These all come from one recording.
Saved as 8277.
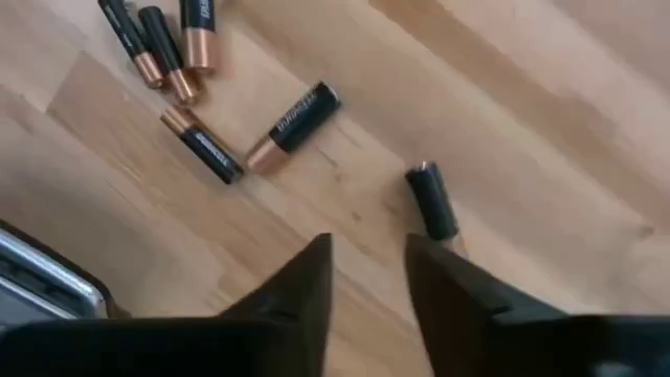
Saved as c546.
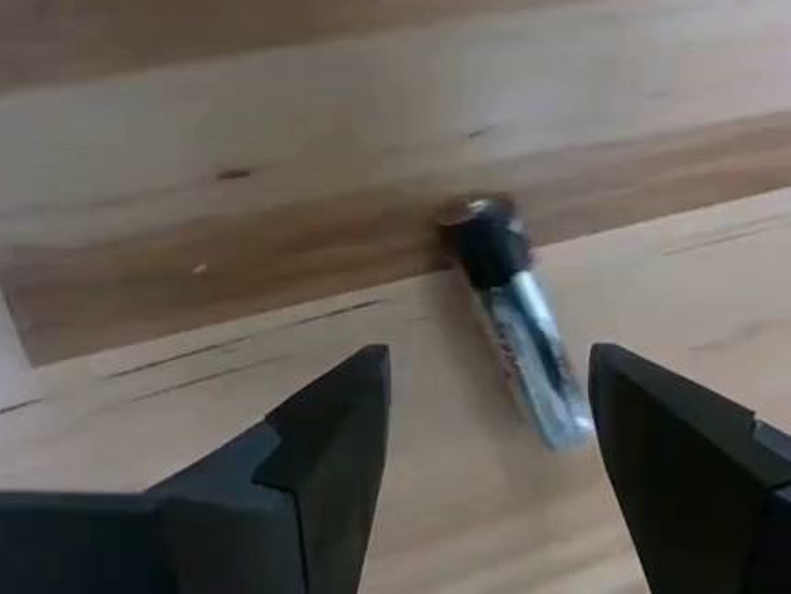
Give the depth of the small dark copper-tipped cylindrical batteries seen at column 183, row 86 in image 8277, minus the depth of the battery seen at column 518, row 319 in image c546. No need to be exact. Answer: 0.04 m
